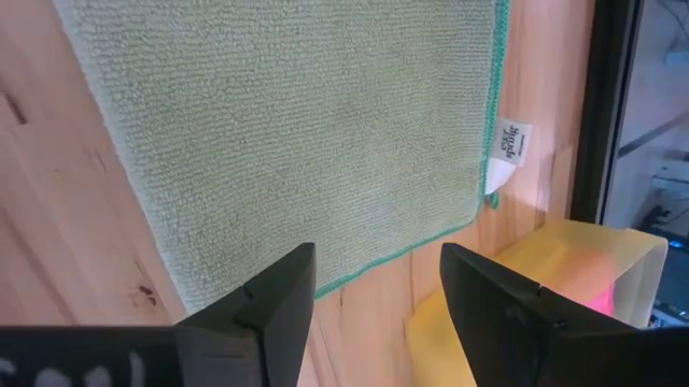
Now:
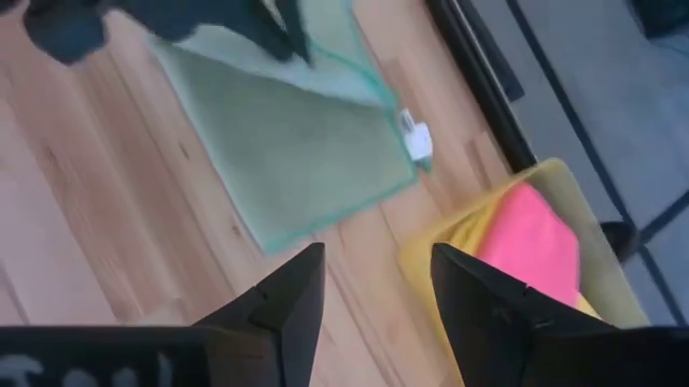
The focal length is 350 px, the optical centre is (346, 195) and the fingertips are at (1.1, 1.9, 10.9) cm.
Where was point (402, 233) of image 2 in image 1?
[425, 296]
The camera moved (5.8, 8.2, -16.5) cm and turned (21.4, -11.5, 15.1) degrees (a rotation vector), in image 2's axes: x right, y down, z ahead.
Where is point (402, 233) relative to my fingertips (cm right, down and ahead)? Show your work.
In image 1: (425, 296)
Lens distortion: small
With the camera's turn undone = (425, 296) rotated by (-21.4, 11.5, -15.1) degrees = (581, 435)
Shift in y = 435 - 233 = 202 px
Pixels from centre = 435 - 195 = 240 px
Depth = (focal length · move down - pixels from centre · move ahead) / shift = (350 · 8.2 - 240 · (-16.5)) / 202 = (2870 - (-3960)) / 202 = 6830 / 202 = 33.8 cm
Right of the camera = (x - centre x) · depth / focal length = (402 - 346) · 33.8 / 350 = 5.4 cm
Down from the camera = (y - centre y) · depth / focal length = (233 - 195) · 33.8 / 350 = 3.7 cm
Offset = (right, down, depth) - fingertips = (5.4, 3.7, 33.8) - (1.1, 1.9, 10.9) = (4.3, 1.8, 22.9) cm
Would closing now pinch that exact spot? no
